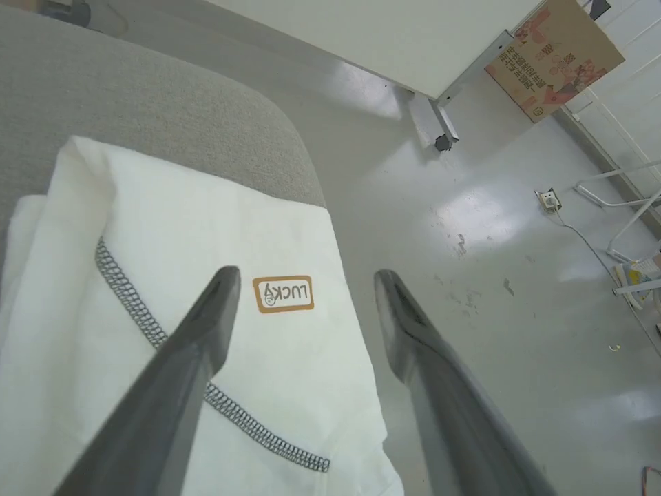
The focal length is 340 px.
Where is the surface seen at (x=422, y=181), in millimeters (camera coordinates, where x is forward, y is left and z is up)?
(1135, -298, 216)

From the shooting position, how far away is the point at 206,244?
17.0 cm

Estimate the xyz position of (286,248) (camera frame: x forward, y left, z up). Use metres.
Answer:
(0.209, 0.027, 0.000)

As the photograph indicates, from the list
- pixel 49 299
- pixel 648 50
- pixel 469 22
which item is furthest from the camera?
pixel 648 50

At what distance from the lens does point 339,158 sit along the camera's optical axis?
0.938 metres

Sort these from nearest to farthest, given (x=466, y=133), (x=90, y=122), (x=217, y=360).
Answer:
(x=217, y=360), (x=90, y=122), (x=466, y=133)

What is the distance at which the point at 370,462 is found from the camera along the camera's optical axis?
18.8 cm

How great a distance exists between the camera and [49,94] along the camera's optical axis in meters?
0.172

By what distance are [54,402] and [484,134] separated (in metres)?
1.800

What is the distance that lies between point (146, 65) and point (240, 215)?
150mm

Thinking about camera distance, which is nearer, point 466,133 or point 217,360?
point 217,360

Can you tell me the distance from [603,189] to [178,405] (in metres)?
2.776

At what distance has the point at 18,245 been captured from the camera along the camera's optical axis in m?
0.130

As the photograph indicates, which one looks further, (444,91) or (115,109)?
(444,91)

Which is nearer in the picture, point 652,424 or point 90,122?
point 90,122

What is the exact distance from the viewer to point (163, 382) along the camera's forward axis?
0.062m

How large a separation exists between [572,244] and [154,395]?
6.173 feet

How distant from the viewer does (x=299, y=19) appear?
2.852ft

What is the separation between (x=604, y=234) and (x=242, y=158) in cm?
222.3

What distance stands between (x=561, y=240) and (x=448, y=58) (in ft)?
3.118

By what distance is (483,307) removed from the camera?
3.329 feet

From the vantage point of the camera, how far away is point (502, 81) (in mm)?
2127

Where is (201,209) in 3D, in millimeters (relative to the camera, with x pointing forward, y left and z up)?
(176, 69, 21)
